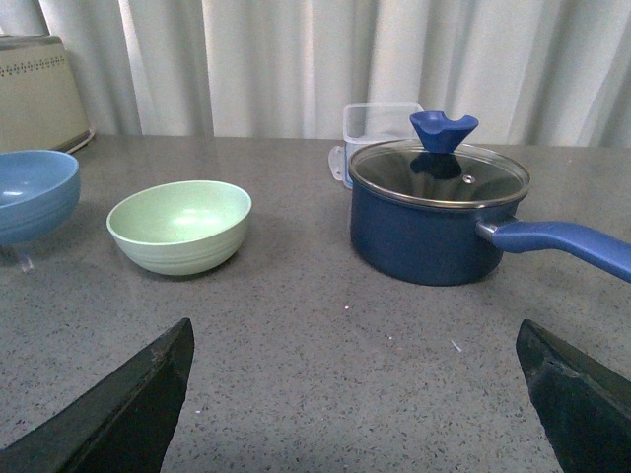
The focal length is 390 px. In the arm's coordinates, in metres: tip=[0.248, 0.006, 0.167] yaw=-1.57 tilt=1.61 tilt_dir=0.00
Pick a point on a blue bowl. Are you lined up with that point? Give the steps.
Blue bowl: pixel (46, 201)
Spot straight below the gripper: below the image
Offset right in the image ≈ -0.253 m
Offset up in the image ≈ 0.249 m
Image right, in the arm's axes = (cos(yaw), sin(yaw)) = (cos(-1.57), sin(-1.57)) = (0.001, -1.000)
Image up, in the arm's axes = (-sin(yaw), cos(yaw)) = (1.000, 0.001)
Move = offset right · image right + offset up · image up = -0.253 · (0.001, -1.000) + 0.249 · (1.000, 0.001) = (0.249, 0.253) m
Goal = tip + move = (0.248, 0.006) + (0.249, 0.253) = (0.497, 0.259) m
Distance to move = √(0.249² + 0.253²) = 0.355 m
Lined up (within 0.02 m)? 0.355 ≥ 0.02, so no
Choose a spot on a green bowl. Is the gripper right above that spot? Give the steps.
Green bowl: pixel (178, 229)
Spot straight below the gripper: below the image
Offset right in the image ≈ -0.166 m
Offset up in the image ≈ 0.318 m
Image right, in the arm's axes = (cos(yaw), sin(yaw)) = (cos(-1.57), sin(-1.57)) = (0.001, -1.000)
Image up, in the arm's axes = (-sin(yaw), cos(yaw)) = (1.000, 0.001)
Move = offset right · image right + offset up · image up = -0.166 · (0.001, -1.000) + 0.318 · (1.000, 0.001) = (0.318, 0.166) m
Goal = tip + move = (0.248, 0.006) + (0.318, 0.166) = (0.566, 0.172) m
Distance to move = √(0.318² + 0.166²) = 0.359 m
Lined up (within 0.02 m)? 0.359 ≥ 0.02, so no
